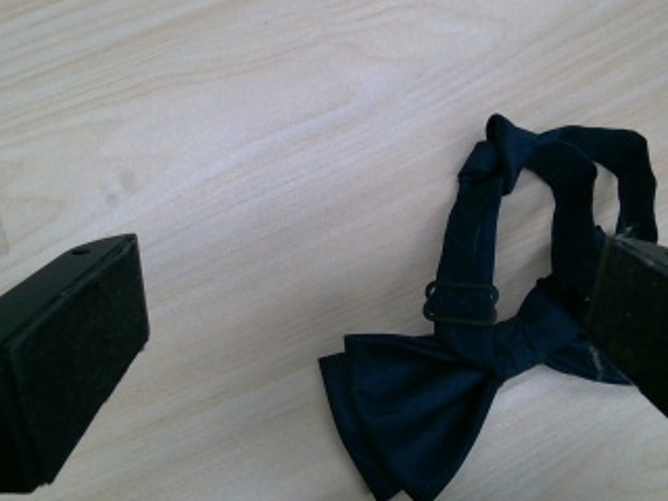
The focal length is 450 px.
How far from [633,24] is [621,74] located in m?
0.02

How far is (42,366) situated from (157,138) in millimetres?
122

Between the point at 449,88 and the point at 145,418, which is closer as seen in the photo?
the point at 145,418

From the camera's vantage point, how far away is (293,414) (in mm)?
152

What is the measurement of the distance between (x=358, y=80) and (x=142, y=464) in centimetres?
15.5

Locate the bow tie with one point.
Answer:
(479,355)

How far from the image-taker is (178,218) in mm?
162

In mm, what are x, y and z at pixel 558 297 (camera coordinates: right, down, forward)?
(69, 14, 139)

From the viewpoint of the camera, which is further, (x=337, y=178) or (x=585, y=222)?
(x=337, y=178)

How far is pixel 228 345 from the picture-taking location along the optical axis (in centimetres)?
15.5

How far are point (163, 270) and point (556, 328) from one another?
131 millimetres

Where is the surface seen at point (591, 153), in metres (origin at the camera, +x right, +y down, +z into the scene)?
(0.093, -0.035, 0.163)

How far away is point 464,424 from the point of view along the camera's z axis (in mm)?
143

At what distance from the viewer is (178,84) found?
0.17 meters

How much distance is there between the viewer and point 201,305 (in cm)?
15.7

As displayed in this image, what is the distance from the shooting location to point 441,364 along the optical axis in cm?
14.4

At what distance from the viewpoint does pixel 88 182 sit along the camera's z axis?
16.4cm
